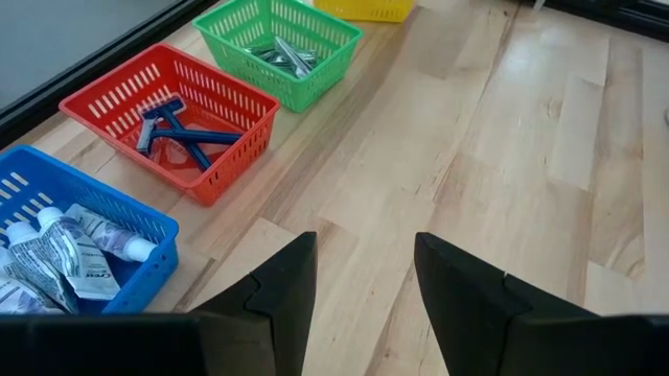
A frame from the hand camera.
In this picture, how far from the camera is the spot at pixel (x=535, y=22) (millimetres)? About 507 millimetres
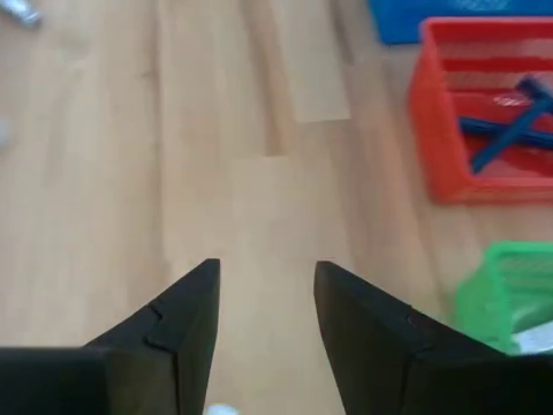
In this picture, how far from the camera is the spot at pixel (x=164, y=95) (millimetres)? About 261 millimetres
